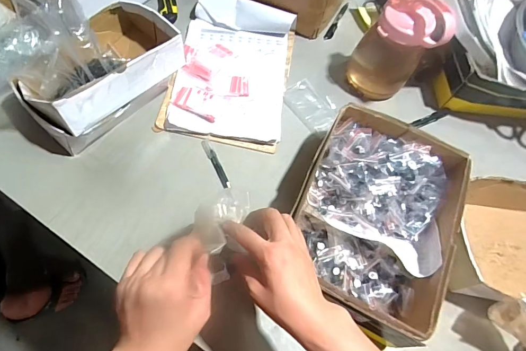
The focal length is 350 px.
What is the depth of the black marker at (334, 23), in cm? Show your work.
Edge pixels: (347, 2), (325, 40)
Physical span parallel to the image plane ≈ 10.0 cm
Apparent span = √((347 - 325)² + (40 - 2)²) = 44 px
Depth = focal length × physical span / apparent span = 350 × 10.0 / 44 = 79.5 cm
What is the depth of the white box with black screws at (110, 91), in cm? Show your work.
Edge pixels: (40, 126), (168, 21)
Physical span parallel to the image plane ≈ 28.4 cm
Apparent span = √((168 - 40)² + (126 - 21)²) = 166 px
Depth = focal length × physical span / apparent span = 350 × 28.4 / 166 = 59.9 cm
